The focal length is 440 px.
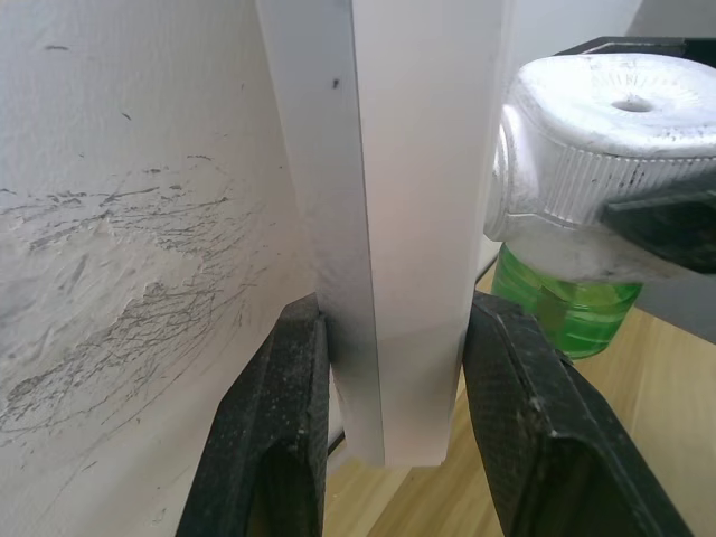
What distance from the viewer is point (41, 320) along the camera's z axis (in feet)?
0.324

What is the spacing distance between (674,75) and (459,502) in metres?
0.270

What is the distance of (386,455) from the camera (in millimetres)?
108

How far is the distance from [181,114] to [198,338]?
7.1 centimetres

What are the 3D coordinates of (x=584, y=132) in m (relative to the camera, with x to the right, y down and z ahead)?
(0.050, -0.030, 0.097)

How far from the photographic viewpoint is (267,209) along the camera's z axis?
14.6 cm

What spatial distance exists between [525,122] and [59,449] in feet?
0.481

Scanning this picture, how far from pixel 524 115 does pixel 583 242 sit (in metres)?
0.034

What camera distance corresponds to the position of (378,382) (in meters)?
0.089

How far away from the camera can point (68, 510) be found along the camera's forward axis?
12.7 cm

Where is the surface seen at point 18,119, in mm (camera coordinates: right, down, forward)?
(-62, -27, 80)

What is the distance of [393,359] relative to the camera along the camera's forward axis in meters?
0.084

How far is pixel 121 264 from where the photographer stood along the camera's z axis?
0.109 meters

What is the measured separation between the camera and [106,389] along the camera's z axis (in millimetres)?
121

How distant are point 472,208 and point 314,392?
37mm

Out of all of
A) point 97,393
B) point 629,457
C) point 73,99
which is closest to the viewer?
point 629,457

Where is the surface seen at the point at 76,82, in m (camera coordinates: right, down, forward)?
(-0.055, -0.036, 0.085)

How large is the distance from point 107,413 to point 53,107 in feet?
0.276

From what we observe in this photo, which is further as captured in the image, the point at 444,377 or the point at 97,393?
the point at 97,393

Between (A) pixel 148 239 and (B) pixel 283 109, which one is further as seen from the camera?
(A) pixel 148 239

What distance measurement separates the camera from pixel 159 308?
0.125 meters

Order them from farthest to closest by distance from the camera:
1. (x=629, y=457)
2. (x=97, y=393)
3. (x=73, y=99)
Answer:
(x=97, y=393) → (x=73, y=99) → (x=629, y=457)

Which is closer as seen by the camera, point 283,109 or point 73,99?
point 283,109
